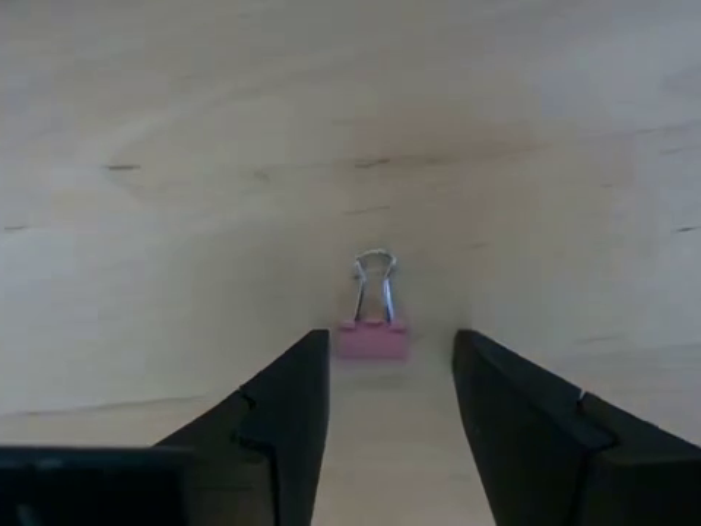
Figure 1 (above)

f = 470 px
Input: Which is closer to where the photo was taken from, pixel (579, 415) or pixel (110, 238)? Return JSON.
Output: {"value": "pixel (579, 415)"}
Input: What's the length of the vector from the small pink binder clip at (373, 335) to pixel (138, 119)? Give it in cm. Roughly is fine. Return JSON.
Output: {"value_cm": 7}
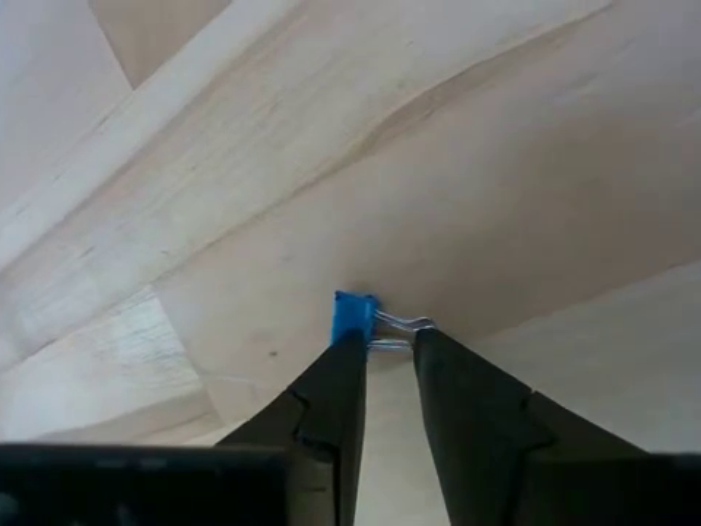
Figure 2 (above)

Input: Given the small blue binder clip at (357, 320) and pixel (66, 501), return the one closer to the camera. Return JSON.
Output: {"value": "pixel (66, 501)"}
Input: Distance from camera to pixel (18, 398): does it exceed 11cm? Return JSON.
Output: {"value": true}
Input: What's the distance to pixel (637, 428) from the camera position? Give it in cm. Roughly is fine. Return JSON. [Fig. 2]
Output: {"value_cm": 10}
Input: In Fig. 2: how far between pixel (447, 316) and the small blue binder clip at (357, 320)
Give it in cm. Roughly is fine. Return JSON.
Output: {"value_cm": 2}
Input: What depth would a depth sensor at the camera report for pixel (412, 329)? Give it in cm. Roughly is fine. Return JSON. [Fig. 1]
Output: {"value_cm": 11}
